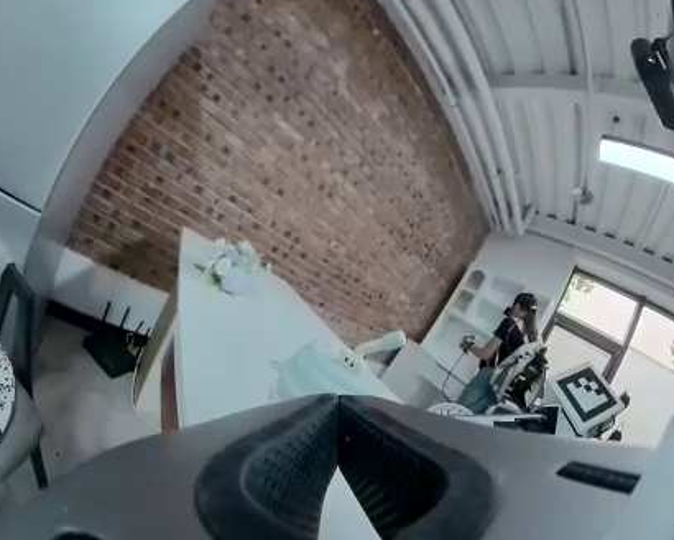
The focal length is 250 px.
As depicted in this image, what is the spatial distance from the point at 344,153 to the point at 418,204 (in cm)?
87.2

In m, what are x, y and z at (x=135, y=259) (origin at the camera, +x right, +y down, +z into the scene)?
(-0.989, -0.054, 1.023)

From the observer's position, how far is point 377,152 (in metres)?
1.593

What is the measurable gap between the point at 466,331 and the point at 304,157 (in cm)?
249.5

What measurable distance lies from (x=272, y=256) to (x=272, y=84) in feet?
3.104

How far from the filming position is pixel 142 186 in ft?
3.066

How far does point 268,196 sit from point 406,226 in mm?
1216

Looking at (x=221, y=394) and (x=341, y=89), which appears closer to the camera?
(x=221, y=394)

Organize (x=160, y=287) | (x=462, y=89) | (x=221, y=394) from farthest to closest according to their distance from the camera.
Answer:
(x=462, y=89) > (x=160, y=287) > (x=221, y=394)

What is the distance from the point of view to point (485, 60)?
4.617 feet

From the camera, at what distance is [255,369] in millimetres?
397

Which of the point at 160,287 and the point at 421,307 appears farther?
the point at 421,307

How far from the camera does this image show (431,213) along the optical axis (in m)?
2.168

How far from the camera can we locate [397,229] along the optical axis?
1989mm

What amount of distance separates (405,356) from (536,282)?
179.7 cm

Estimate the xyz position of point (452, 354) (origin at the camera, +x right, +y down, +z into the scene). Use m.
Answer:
(1.325, 0.969, 2.606)

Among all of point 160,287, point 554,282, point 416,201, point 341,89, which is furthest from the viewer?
point 554,282

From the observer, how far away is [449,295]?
3.001 metres

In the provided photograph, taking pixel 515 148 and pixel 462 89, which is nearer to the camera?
pixel 462 89

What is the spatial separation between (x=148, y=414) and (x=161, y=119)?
50.66 inches

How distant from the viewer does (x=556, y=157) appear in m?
1.746

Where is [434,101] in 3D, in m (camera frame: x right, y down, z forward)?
(0.785, -1.356, 1.697)

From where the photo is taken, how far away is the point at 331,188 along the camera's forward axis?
59.53 inches
